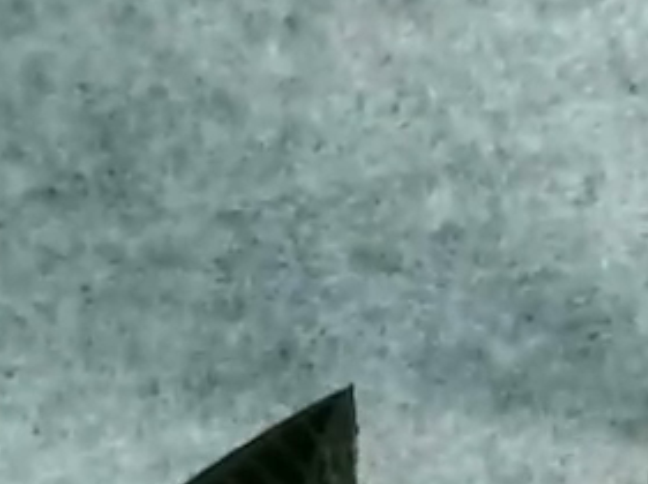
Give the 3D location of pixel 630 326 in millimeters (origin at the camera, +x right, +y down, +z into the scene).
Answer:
(36, 10, 119)

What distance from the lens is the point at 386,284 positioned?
0.399ft

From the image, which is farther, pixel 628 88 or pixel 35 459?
pixel 35 459

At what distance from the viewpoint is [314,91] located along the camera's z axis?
117mm

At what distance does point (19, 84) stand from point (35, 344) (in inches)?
1.23

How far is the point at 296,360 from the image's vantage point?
12.6 centimetres

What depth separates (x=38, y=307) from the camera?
128 millimetres

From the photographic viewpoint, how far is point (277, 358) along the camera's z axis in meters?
0.13

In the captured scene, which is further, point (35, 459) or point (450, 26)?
point (35, 459)

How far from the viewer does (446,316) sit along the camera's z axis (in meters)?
0.12

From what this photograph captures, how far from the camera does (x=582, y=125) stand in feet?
0.37

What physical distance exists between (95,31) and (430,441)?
61mm

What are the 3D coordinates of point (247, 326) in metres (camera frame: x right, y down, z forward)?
(-0.009, 0.010, 0.125)

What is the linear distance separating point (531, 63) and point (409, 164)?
0.057 feet

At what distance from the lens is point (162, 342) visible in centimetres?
12.7

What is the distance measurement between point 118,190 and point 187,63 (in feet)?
0.06

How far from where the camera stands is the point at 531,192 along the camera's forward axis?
117mm

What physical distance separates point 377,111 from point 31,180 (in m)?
0.04

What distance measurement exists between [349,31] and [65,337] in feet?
0.17

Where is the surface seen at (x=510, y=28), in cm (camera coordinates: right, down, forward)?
(2.0, -2.3, 11.2)
